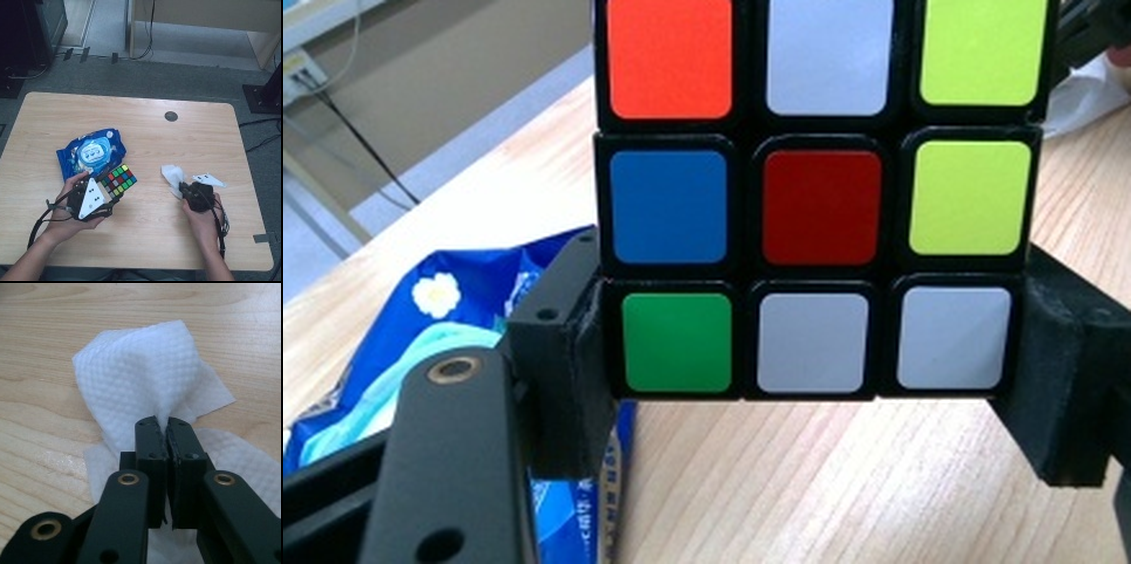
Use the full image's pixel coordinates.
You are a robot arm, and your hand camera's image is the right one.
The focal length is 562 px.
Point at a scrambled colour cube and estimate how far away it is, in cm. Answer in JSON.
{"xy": [815, 178], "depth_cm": 7.8}
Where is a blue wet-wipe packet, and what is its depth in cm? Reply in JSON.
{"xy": [434, 333], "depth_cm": 24.7}
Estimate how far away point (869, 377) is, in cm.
8.5
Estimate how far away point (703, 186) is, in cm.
7.9
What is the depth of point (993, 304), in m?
0.081
